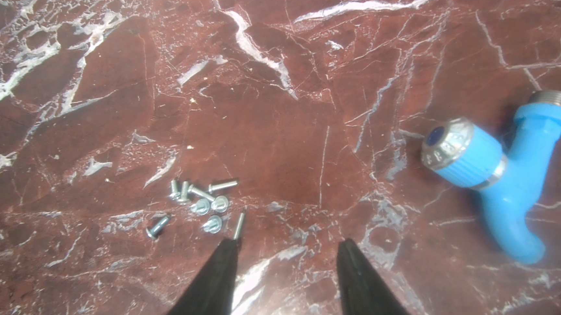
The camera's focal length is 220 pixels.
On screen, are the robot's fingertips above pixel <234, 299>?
yes
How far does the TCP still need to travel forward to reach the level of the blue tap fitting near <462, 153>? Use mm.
51 mm
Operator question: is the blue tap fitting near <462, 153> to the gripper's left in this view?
no
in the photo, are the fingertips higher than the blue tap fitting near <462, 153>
no
